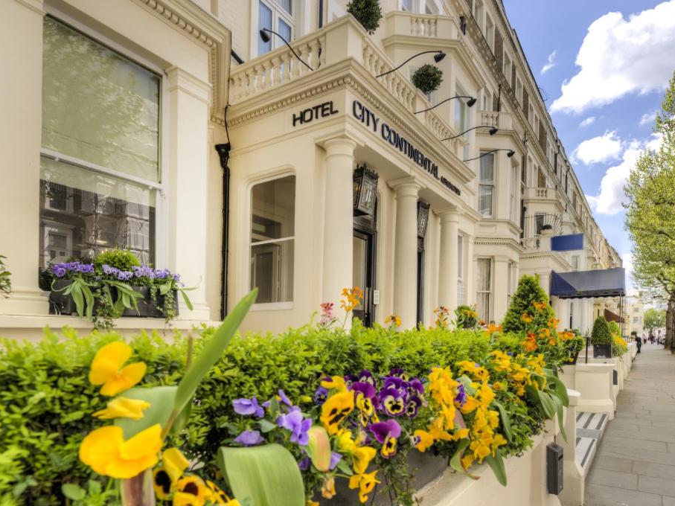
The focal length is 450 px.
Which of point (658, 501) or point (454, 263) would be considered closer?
point (658, 501)

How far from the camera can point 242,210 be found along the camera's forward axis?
7.29m

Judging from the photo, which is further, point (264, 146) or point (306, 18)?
point (306, 18)

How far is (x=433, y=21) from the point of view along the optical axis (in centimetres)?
1099

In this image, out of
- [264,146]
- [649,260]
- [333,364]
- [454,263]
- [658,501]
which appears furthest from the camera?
[649,260]

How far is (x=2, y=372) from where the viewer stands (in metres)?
1.03

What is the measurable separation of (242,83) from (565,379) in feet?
28.6

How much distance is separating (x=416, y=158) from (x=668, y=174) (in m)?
16.9

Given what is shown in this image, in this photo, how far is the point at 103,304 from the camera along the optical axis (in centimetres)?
374

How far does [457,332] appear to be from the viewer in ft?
11.3

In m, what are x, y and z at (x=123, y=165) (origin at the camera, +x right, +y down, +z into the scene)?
(-2.20, -0.90, 4.58)

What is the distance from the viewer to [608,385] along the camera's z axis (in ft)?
29.3

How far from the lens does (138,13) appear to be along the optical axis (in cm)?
451

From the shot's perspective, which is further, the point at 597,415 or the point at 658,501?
the point at 597,415

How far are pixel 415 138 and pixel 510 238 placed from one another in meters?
9.49

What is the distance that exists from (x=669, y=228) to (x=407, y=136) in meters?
17.8

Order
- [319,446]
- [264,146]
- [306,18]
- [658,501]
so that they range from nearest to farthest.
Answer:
[319,446] → [658,501] → [264,146] → [306,18]

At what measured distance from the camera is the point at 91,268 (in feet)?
12.2

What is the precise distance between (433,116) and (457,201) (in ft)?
6.83

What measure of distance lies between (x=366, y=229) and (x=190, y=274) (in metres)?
4.38

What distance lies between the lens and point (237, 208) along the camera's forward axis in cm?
731

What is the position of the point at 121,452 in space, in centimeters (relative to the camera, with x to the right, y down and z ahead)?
(-40, 36, 82)

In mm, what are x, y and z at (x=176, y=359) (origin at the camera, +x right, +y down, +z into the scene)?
(-502, 334, 1400)
